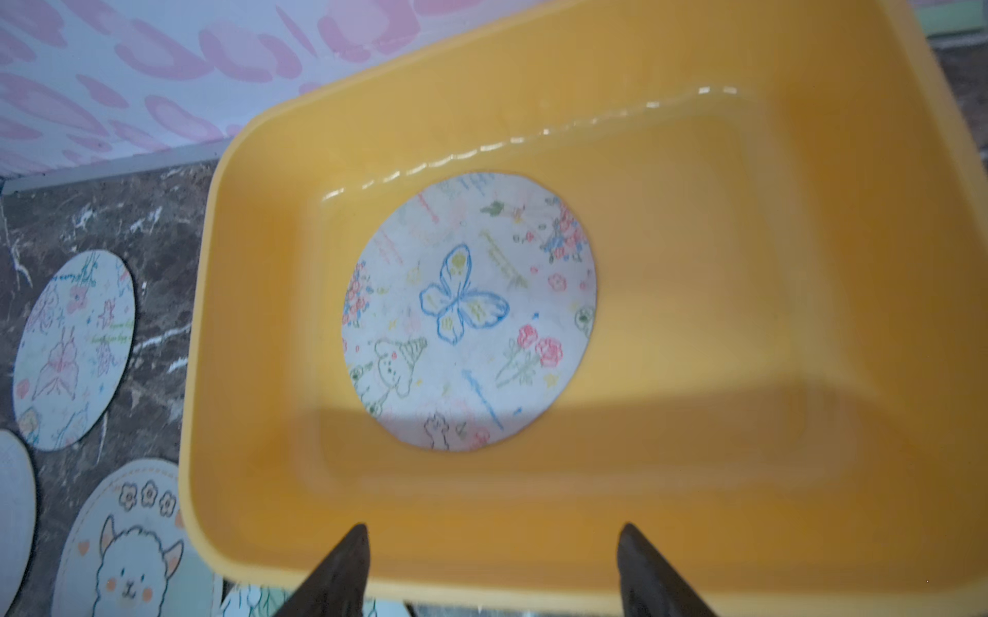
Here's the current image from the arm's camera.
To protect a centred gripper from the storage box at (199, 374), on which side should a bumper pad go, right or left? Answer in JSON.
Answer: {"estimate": "left"}
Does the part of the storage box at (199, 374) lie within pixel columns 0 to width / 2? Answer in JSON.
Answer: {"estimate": "yes"}
